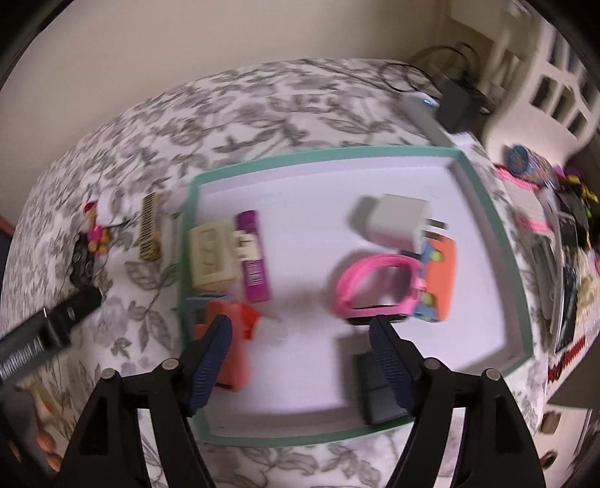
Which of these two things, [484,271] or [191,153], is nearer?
[484,271]

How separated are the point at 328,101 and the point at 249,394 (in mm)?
355

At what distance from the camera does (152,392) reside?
5.4 centimetres

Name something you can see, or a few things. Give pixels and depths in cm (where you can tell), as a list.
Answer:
- white charger [398, 222]: 16.1 cm
- beige switch plate [212, 259]: 16.4 cm
- purple tube [255, 255]: 17.7 cm
- orange box [229, 338]
- green-rimmed tray [488, 210]: 17.3 cm
- pink watch [375, 289]: 17.5 cm

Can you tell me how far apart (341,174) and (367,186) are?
2.8cm

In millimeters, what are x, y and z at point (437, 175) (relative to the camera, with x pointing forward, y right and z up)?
(212, 156, 92)

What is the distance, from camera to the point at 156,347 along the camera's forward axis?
17.2 cm

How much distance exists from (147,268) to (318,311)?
176 mm

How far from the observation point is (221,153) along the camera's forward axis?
0.244 m

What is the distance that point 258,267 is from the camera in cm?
17.8

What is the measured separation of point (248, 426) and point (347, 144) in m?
0.294

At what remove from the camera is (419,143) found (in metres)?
0.233

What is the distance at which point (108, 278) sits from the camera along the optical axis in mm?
201

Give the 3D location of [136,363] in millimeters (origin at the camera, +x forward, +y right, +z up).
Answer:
(166, -158, -103)

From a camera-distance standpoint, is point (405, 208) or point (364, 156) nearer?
point (405, 208)

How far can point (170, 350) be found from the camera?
171 mm

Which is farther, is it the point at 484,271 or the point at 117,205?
the point at 117,205

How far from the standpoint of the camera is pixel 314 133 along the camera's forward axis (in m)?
0.244
